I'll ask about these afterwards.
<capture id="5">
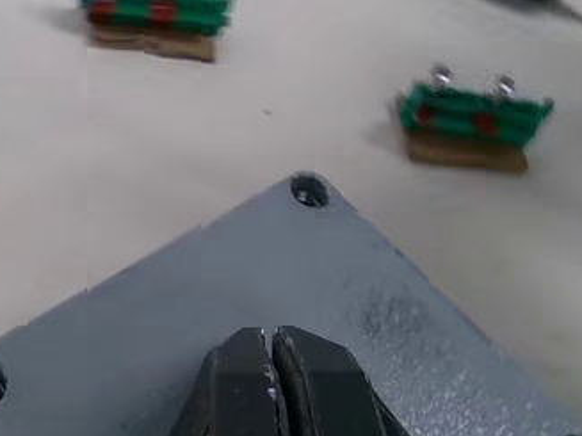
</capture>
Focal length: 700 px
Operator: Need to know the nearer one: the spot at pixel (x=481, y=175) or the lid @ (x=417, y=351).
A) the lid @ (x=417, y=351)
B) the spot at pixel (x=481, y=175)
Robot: A
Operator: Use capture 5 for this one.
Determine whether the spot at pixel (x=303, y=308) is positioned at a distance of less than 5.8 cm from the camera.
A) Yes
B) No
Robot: B
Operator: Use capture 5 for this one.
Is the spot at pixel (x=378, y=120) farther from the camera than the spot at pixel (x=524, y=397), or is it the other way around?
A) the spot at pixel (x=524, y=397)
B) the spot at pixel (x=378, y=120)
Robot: B
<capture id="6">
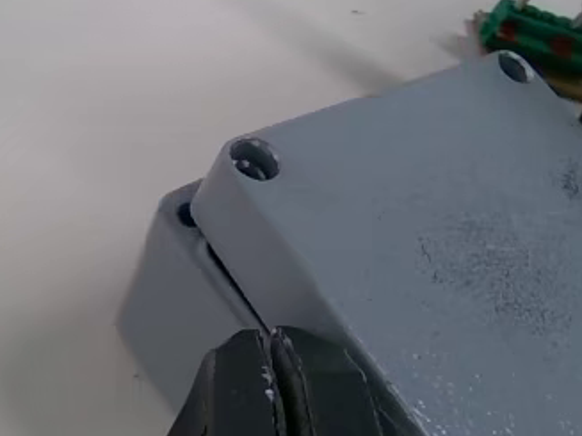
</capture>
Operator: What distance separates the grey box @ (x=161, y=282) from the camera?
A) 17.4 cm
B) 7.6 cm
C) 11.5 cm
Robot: C
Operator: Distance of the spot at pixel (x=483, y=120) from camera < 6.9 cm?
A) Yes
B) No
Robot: B
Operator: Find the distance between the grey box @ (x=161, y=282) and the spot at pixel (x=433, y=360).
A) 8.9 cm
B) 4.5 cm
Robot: B
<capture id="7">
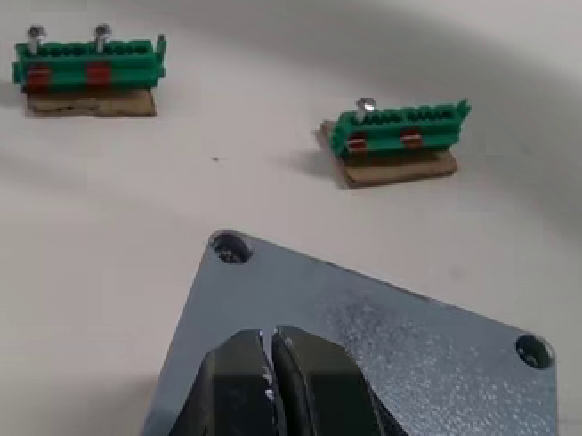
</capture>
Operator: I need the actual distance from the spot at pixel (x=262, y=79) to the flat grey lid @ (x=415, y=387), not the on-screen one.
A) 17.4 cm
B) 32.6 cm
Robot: A
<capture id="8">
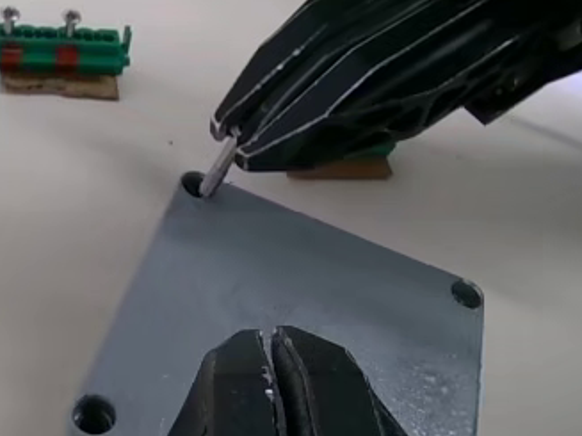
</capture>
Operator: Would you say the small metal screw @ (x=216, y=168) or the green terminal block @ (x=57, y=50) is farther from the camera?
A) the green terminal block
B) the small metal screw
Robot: A
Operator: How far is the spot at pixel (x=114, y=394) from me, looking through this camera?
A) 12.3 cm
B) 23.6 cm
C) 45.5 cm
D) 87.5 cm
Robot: A
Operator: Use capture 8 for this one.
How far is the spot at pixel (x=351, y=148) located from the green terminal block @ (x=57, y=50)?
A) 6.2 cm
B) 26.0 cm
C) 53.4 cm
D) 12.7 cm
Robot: D
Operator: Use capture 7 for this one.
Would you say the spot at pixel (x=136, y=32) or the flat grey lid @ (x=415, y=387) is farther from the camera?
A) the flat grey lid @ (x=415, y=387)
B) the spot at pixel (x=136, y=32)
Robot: B
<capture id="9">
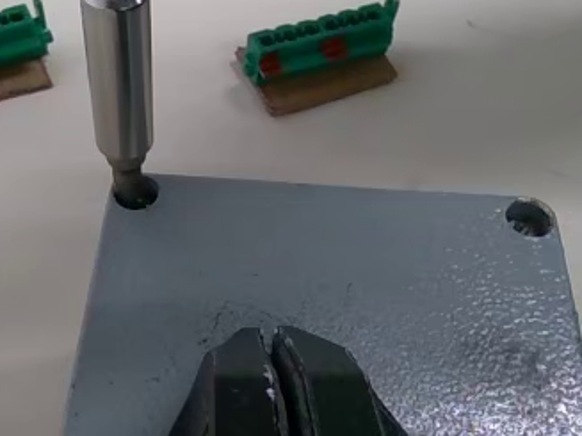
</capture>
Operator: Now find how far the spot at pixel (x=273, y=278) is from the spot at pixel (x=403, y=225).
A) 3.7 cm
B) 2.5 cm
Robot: B
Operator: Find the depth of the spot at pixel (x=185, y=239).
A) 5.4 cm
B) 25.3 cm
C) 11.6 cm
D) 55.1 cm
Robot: C
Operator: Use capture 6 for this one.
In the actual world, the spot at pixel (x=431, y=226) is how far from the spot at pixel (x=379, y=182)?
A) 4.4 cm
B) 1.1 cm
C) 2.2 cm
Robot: B
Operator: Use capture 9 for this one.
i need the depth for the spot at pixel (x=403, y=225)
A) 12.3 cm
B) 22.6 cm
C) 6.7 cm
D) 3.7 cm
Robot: A
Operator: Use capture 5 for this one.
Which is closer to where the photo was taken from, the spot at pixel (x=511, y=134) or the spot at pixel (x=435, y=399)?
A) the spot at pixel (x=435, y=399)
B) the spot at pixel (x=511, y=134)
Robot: A
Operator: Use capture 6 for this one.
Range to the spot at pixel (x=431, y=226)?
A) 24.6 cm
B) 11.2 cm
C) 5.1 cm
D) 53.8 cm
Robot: B
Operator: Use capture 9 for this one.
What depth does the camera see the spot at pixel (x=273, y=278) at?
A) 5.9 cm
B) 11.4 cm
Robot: B
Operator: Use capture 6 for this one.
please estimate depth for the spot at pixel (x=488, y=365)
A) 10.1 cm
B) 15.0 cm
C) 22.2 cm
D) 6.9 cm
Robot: A
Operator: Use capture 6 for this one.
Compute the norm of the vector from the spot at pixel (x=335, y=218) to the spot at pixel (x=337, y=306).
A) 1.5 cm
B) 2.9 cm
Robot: A
